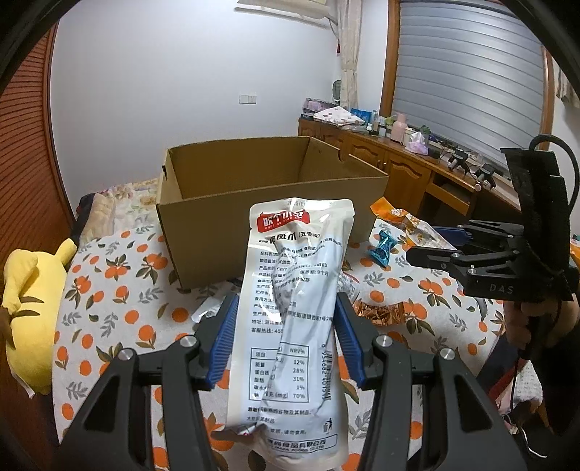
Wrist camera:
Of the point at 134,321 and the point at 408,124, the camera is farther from the point at 408,124.
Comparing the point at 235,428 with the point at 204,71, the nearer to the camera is the point at 235,428.
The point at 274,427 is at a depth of 6.8 centimetres.
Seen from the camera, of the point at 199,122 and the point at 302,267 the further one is the point at 199,122.
